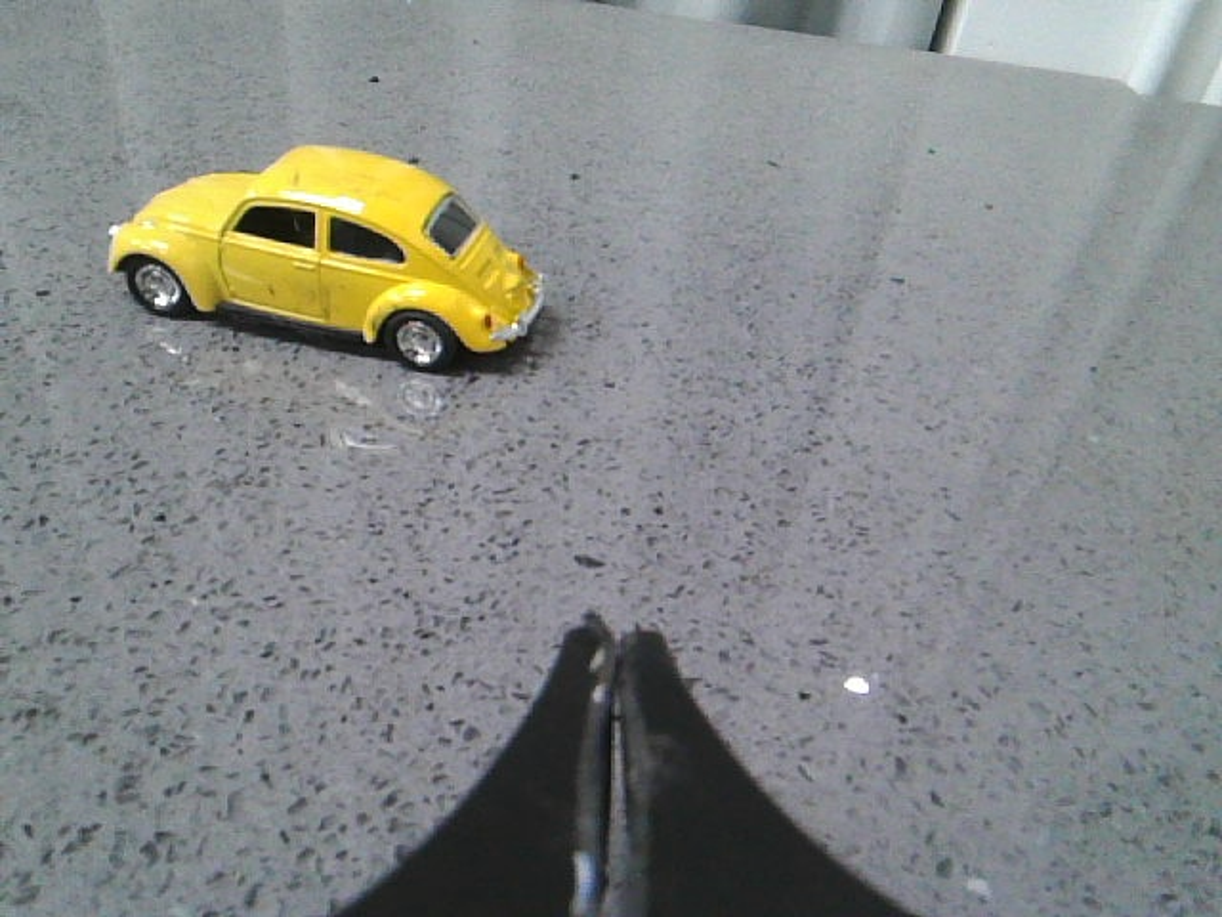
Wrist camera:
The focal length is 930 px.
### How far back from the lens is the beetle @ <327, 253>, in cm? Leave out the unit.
23.0

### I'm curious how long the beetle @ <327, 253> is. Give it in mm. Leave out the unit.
104

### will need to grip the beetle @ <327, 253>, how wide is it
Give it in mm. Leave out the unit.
47

